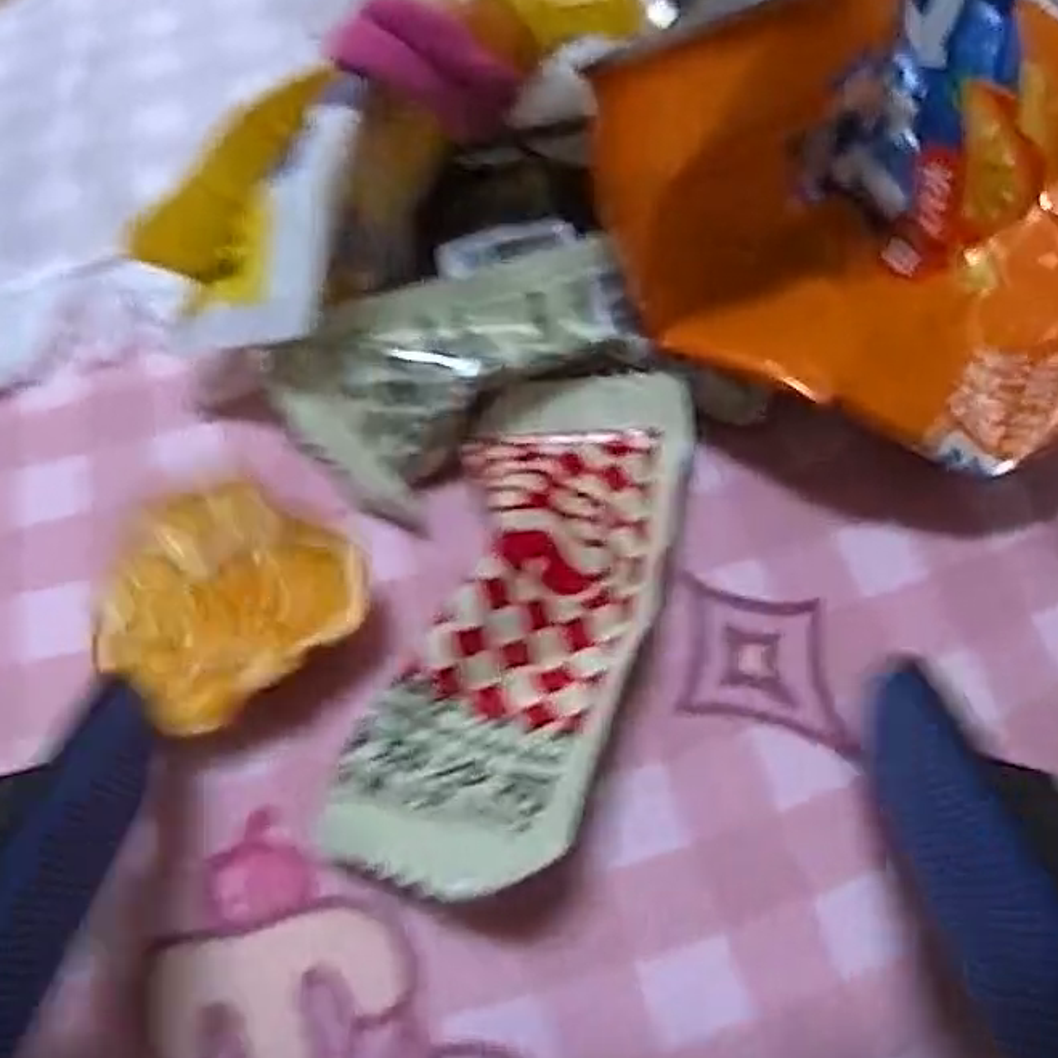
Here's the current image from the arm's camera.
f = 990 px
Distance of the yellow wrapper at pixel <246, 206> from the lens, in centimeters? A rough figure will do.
Maybe 14 cm.
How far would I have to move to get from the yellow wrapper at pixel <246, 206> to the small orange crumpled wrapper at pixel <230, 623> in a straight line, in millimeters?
roughly 60 mm
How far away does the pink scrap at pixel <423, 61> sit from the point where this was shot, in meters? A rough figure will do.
0.14 m, roughly.
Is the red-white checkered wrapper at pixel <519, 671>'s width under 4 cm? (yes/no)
Yes
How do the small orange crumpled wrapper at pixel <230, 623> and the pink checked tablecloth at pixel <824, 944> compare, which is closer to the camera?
Pretty sure it's the pink checked tablecloth.
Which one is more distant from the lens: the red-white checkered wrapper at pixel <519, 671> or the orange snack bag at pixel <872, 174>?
The orange snack bag, it's more distant.
